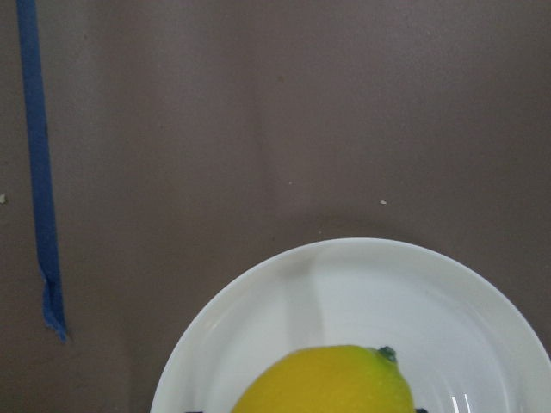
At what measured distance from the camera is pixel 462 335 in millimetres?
185

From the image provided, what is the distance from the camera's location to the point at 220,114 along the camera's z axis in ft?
0.640

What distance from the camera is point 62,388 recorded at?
0.187 m

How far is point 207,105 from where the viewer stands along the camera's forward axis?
0.195 metres

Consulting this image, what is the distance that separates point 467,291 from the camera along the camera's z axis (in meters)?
0.181

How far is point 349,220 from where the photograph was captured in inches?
7.65

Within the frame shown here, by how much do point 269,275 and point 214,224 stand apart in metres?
0.037

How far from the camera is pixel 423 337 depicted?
0.187m

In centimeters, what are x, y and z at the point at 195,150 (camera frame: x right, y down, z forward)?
(-3.9, -2.8, 19.4)

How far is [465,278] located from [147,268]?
147mm

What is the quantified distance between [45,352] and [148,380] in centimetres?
5.1

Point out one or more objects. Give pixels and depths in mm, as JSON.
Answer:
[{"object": "plate", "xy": [483, 327], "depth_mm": 183}]

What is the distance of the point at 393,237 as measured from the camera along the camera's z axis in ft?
0.638

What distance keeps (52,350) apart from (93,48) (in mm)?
146

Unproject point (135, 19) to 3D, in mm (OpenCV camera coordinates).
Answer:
(-69, -93, 196)
